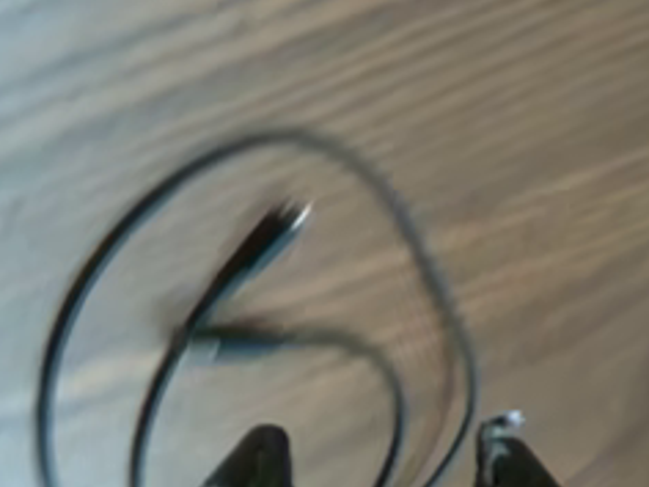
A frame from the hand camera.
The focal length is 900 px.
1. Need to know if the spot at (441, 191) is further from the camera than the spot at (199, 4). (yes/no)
yes
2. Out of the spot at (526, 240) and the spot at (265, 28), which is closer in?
the spot at (265, 28)
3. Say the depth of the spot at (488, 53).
35.8 cm
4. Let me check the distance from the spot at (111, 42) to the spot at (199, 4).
3.1 cm
